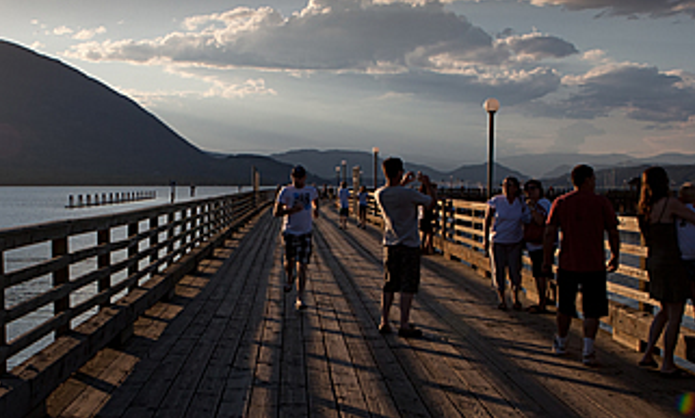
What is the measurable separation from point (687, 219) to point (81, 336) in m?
4.91

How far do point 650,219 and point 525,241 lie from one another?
4032 mm

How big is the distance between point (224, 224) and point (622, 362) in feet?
54.3

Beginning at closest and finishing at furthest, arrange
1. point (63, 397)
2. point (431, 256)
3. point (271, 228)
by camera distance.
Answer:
point (63, 397), point (431, 256), point (271, 228)

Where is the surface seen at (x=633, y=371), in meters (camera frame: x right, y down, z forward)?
(2.50, 1.45, 6.76)

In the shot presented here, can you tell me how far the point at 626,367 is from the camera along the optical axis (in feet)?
22.7

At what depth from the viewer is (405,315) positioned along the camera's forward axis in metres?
7.99

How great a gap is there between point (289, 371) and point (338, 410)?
1.23m

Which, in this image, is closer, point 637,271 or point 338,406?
point 338,406

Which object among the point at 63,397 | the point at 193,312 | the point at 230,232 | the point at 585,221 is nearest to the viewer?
the point at 63,397

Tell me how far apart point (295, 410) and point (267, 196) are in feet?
182

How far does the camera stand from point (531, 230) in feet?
33.2

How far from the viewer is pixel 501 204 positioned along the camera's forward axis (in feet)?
33.2

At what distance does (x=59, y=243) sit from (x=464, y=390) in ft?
11.2

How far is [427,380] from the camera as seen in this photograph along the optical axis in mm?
6221

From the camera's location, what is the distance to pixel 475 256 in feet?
49.5

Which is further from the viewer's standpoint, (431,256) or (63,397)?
(431,256)

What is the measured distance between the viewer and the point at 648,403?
18.8 feet

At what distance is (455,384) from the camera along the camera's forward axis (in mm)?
6097

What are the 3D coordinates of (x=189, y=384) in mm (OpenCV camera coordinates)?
(-1285, 1428, 5794)

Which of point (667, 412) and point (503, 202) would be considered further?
point (503, 202)

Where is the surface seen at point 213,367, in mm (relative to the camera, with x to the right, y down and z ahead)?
(-1206, 1420, 6422)

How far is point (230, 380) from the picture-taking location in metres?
5.99
